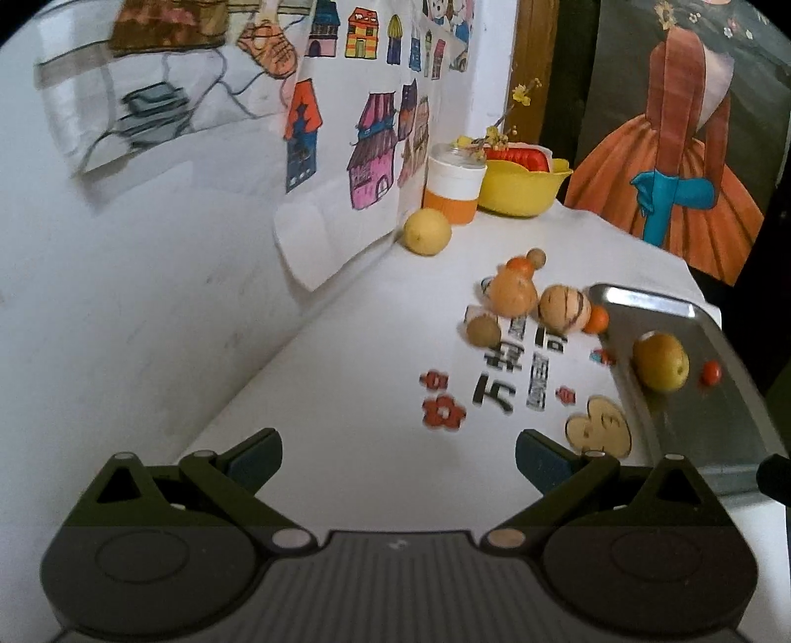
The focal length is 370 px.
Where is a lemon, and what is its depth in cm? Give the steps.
Position in the image: (426, 231)
Edge pixels: (404, 224), (449, 239)
Apparent size = √((449 - 404)² + (239 - 224)²) = 47 px
Actual size ≈ 5.6 cm
Depth = focal length × actual size / apparent size = 370 × 5.6 / 47 = 44.1 cm
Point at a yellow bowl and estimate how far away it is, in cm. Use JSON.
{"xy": [512, 190], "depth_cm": 51.8}
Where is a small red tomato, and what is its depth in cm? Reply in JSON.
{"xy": [712, 371], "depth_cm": 28.5}
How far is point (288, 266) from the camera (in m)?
0.251
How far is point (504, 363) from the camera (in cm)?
30.1
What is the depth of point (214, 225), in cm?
18.5
